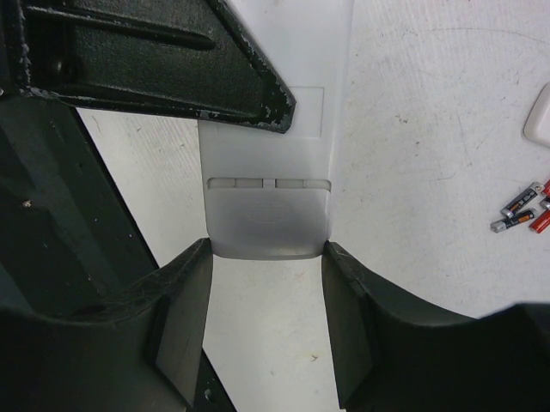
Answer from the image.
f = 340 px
What depth does the camera see pixel (454, 191) at (millimeters)? approx. 325 mm
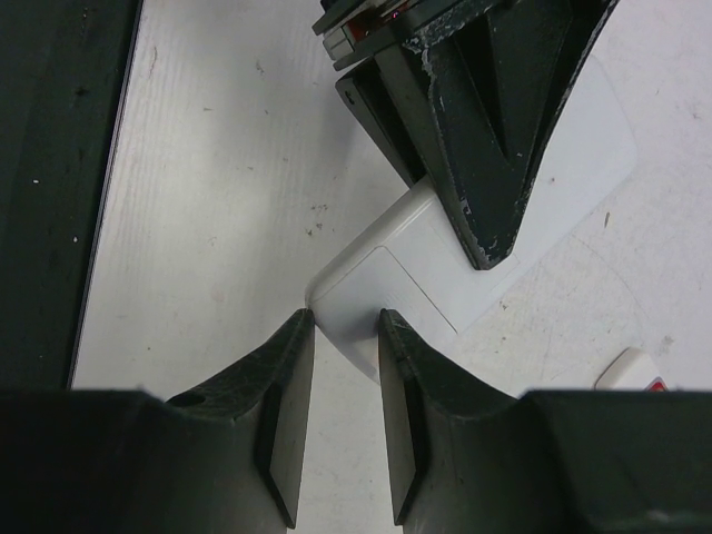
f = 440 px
What depth does the camera see pixel (623, 334) at (millimeters)? approx. 358 mm
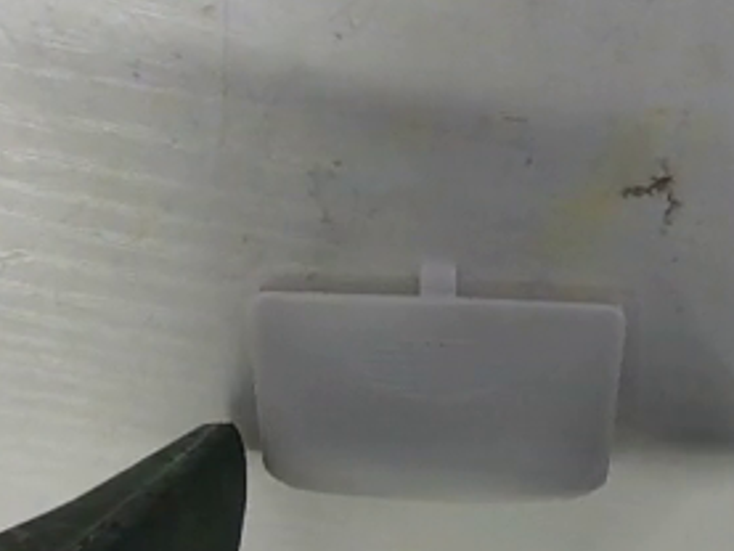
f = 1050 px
What depth does the camera see pixel (658, 154) at (millimeters)? approx. 122 mm
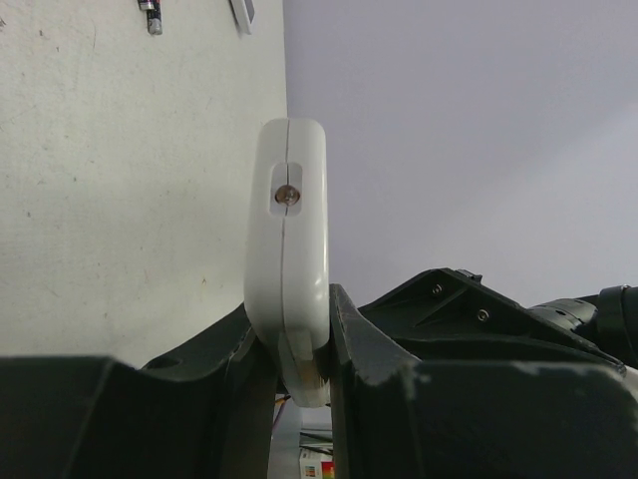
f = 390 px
What depth does the camera see pixel (434, 281) at (millimeters)? approx. 225 mm
